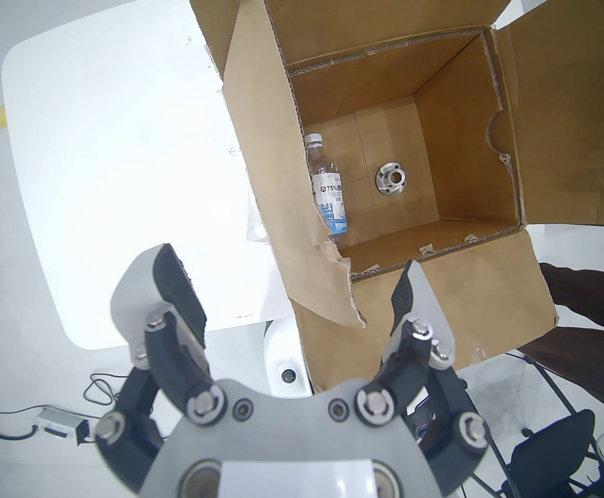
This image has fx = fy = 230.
Query: Need depth of the boxed bottle from the camera. Measure in cm. Just the number.
Result: 33.3
Query: For the flange, is its width over 10 cm? (Y/N)
Result: N
Query: Guess how far the flange is from the lens. Measure in cm. Just the number.
Result: 38.9
